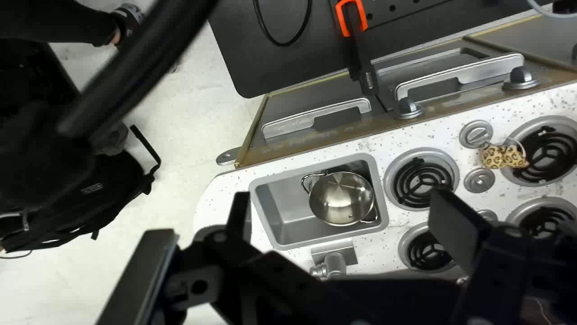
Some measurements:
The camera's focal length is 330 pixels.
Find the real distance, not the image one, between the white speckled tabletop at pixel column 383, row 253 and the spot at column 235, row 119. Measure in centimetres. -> around 76.0 centimeters
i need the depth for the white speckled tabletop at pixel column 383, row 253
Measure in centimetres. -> around 72.4 centimeters
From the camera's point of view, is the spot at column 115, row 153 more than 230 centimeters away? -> no
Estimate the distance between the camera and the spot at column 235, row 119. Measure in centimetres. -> around 125.5 centimeters
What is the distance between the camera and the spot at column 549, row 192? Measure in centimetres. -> around 61.9 centimeters
